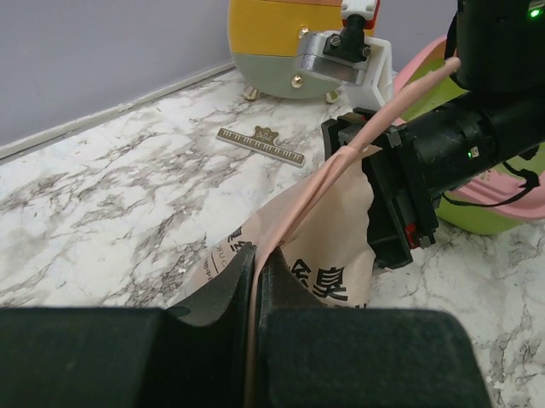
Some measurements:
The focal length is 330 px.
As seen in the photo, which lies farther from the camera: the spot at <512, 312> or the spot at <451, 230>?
The spot at <451, 230>.
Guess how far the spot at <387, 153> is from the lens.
Around 20.4 centimeters.
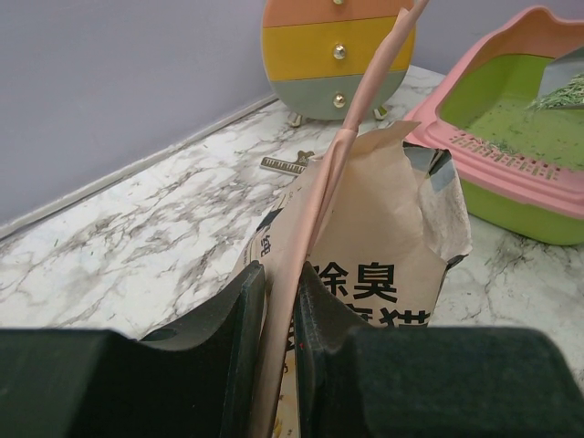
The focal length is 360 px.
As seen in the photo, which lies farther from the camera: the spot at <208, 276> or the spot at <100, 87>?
The spot at <100, 87>.
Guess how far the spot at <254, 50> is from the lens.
Around 67.2 centimeters.
